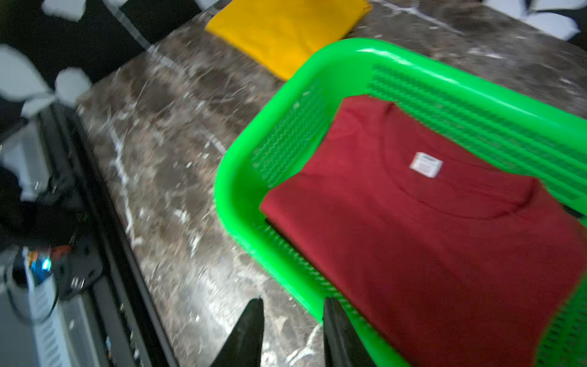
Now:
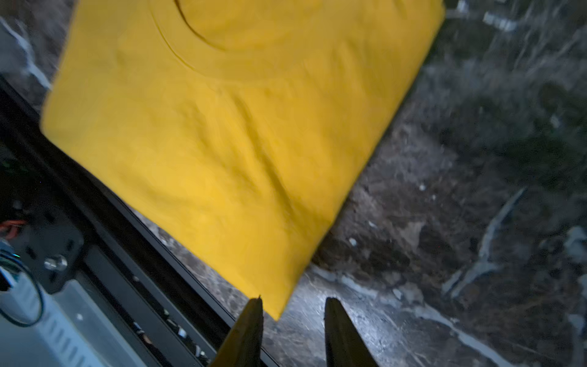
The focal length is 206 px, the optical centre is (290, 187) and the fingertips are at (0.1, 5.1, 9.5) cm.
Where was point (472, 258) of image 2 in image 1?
[303, 345]
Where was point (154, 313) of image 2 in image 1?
[123, 334]
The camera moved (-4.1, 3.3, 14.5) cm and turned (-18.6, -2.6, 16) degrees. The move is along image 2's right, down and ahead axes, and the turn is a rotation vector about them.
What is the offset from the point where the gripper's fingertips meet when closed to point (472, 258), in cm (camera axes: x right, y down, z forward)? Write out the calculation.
Same point in image 1: (303, 345)
Lens distortion: small
Without the rotation = (303, 345) rotated by (18.6, 2.6, -16) degrees = (338, 250)
Parallax in x = 338 - 472 = -134 px
Pixels from centre = 338 - 290 = 48 px
Depth = (focal length × move right - pixels from centre × move ahead) / parallax = (206 × (-4.1) - 48 × 14.5) / (-134) = (-844.6 - 696) / (-134) = -1540.6 / (-134) = 11.5 cm
Right of the camera ≈ 10.2 cm
Down from the camera ≈ 3.7 cm
Offset = (right, down, depth) - fingertips = (10.2, 3.7, 11.5) - (0.1, 5.1, 9.5) = (10.1, -1.4, 2.0) cm
If I closed now, would that point be between the fingertips? no
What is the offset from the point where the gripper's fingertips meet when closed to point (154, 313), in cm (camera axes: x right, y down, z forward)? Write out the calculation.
Same point in image 1: (123, 334)
Lens distortion: small, but non-square pixels can throw off triangulation
Depth by eye ≈ 16.5 cm
Right of the camera ≈ -10.9 cm
Down from the camera ≈ 9.4 cm
Offset = (right, down, depth) - fingertips = (-10.9, 9.4, 16.5) - (0.1, 5.1, 9.5) = (-11.0, 4.3, 7.0) cm
If I closed now, would that point be between the fingertips? no
